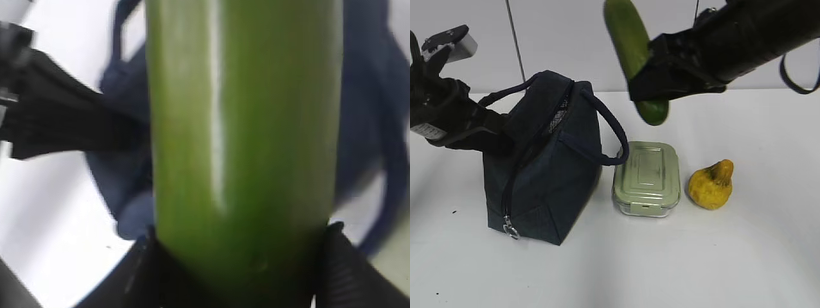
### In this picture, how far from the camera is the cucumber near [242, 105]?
Close to 9.0 cm.

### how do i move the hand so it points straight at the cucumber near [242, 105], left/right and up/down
Adjust 0.1 cm right and 4.8 cm up.

